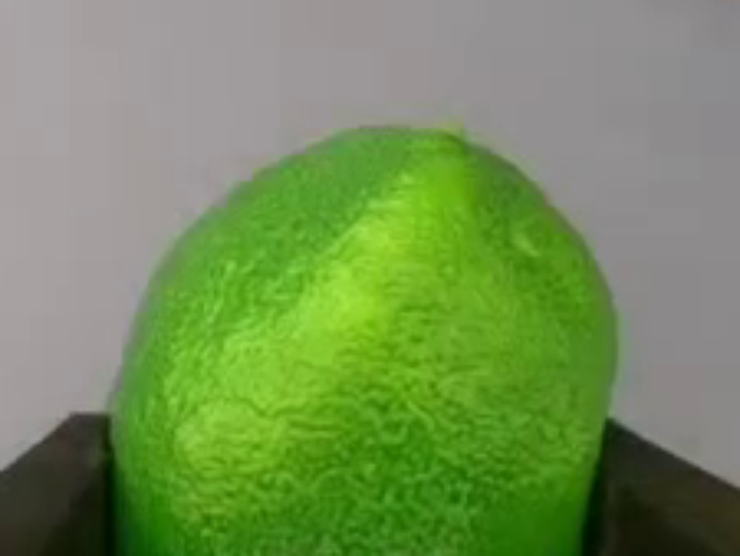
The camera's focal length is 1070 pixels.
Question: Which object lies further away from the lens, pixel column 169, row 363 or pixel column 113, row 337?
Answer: pixel column 113, row 337

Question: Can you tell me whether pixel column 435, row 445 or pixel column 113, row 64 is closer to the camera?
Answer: pixel column 435, row 445

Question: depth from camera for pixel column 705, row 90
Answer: 21.1 centimetres

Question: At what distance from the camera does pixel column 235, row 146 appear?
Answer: 21.1 centimetres

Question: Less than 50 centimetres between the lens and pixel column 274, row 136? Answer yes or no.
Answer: yes

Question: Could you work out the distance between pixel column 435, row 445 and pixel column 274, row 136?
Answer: 13.5 centimetres

